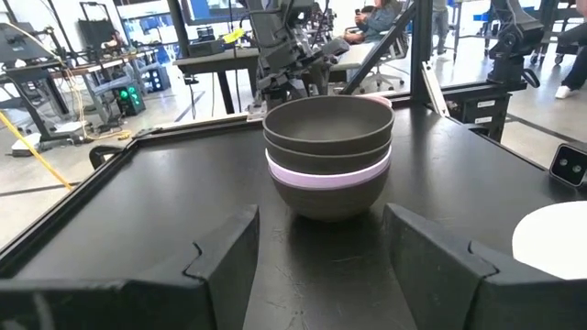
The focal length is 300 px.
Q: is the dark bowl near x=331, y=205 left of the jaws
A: no
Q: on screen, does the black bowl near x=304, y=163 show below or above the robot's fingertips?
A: In the photo, the black bowl near x=304, y=163 is above the robot's fingertips.
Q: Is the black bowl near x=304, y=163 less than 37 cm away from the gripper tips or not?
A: yes
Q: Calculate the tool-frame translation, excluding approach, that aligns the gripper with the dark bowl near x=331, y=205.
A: In the end effector's frame, pointing the fingers straight at the dark bowl near x=331, y=205 calls for a shift of 2.8 cm to the right and 9.2 cm down.
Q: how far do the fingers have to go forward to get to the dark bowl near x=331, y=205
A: Still 19.1 cm.
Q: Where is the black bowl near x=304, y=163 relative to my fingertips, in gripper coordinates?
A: Shift 0.2 cm to the left, 4.3 cm down and 18.8 cm forward.
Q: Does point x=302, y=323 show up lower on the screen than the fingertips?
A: Yes.
